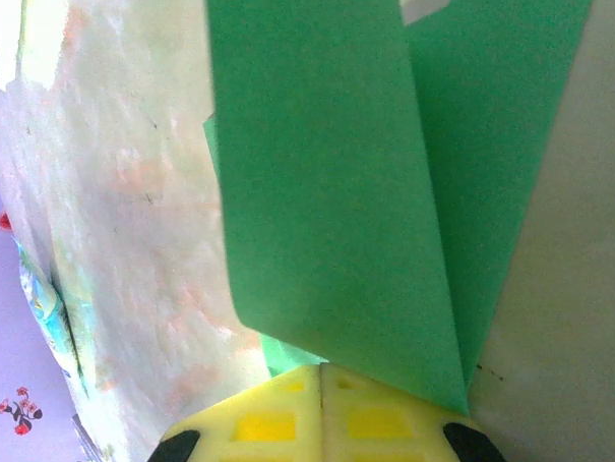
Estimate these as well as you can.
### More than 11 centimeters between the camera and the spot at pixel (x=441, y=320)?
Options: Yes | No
No

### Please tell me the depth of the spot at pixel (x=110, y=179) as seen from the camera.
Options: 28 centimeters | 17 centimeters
17 centimeters

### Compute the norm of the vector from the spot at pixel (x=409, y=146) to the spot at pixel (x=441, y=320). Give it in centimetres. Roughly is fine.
3 centimeters

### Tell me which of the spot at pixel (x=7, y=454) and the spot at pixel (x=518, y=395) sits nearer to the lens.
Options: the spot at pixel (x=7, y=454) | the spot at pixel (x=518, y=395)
the spot at pixel (x=518, y=395)

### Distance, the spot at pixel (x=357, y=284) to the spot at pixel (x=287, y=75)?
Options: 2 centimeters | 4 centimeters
4 centimeters

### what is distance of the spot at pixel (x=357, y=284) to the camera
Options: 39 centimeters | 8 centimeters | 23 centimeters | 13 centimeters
8 centimeters

